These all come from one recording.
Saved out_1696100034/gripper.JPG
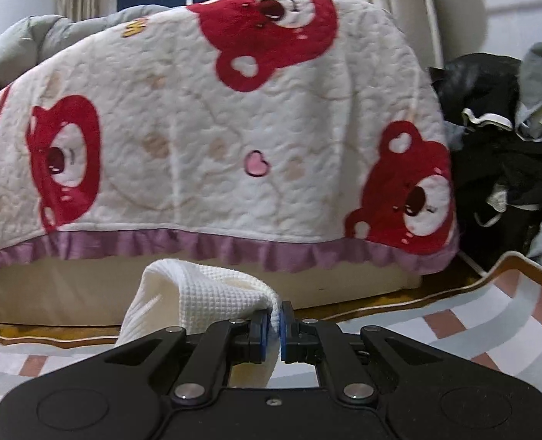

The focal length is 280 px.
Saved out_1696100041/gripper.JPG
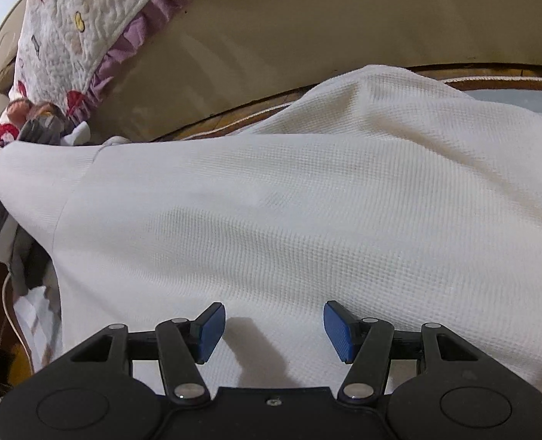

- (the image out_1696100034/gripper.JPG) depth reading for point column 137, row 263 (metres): 0.444
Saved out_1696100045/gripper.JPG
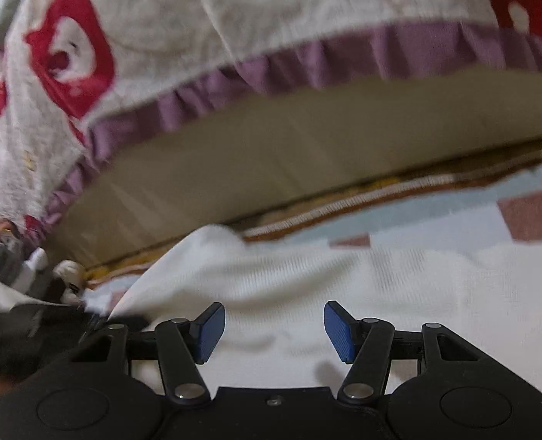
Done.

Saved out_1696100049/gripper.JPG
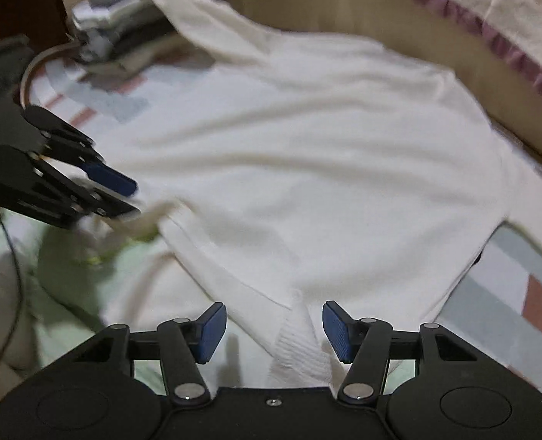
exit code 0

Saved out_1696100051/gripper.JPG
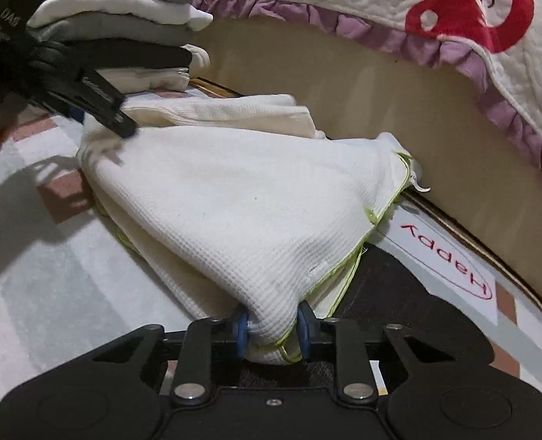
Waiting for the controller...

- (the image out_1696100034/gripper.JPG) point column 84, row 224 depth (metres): 0.395
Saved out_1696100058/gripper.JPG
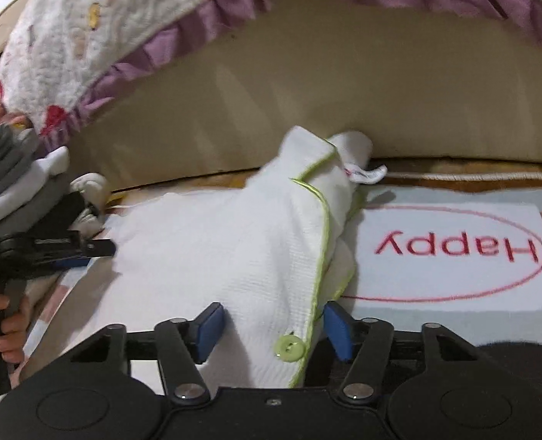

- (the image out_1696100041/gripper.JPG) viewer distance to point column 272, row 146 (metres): 0.177
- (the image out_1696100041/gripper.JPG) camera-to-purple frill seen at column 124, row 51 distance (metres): 0.399
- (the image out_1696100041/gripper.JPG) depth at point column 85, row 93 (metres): 0.541
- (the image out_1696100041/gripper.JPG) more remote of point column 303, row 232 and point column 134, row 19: point column 134, row 19
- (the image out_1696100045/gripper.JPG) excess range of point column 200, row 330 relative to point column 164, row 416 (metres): 0.055
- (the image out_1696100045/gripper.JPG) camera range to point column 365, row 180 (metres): 0.372
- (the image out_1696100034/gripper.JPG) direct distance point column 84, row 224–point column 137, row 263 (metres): 0.115
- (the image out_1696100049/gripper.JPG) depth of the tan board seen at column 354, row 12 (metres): 0.427
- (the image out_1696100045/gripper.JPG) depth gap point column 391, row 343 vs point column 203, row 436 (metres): 0.044
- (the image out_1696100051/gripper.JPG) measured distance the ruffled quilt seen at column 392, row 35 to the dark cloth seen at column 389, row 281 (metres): 0.330
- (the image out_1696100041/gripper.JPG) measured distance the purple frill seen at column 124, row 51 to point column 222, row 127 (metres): 0.247
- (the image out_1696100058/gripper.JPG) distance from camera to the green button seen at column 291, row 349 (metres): 0.120
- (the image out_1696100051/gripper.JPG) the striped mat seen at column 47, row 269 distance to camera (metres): 0.128
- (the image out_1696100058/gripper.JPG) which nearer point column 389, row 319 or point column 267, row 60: point column 389, row 319
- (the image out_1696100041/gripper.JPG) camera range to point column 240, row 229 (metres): 0.146
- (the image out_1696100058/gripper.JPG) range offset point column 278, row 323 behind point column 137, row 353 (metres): 0.046
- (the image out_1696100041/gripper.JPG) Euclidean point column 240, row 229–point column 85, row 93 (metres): 0.676
